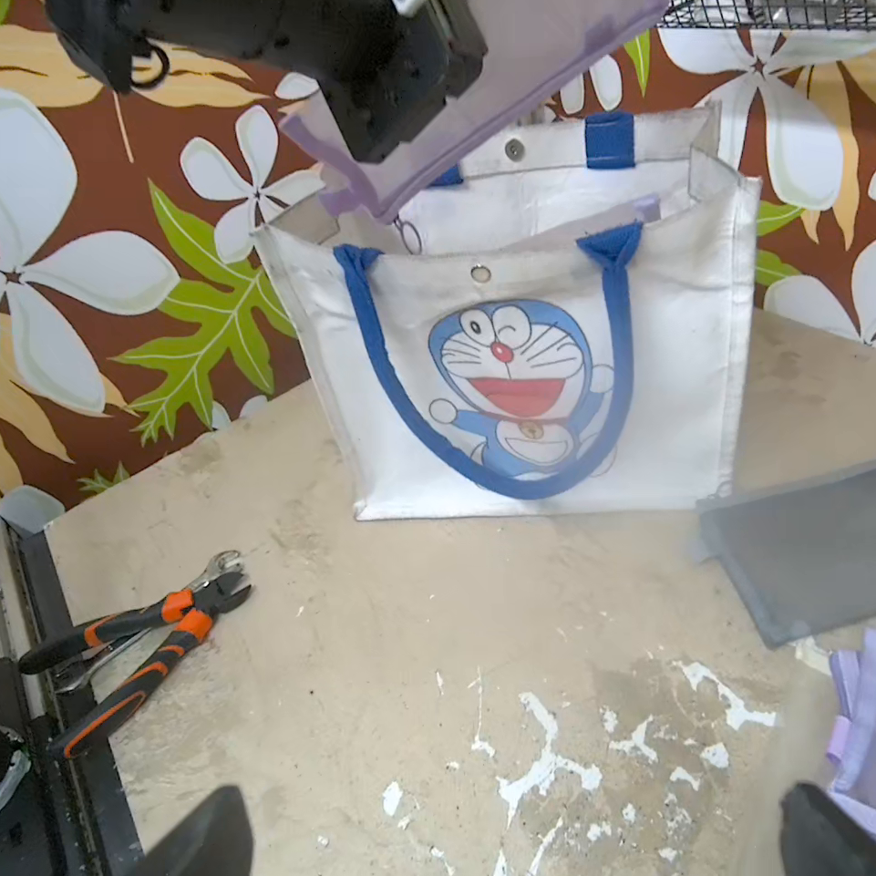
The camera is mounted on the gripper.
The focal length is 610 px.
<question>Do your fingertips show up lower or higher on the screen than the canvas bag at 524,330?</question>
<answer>lower</answer>
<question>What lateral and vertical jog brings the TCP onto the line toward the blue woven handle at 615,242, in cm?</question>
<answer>5.3 cm to the right, 4.3 cm up</answer>
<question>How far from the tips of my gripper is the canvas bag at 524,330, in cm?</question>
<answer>32.8 cm</answer>
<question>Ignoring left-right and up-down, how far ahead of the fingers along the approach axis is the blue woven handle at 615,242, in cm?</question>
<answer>28.6 cm</answer>
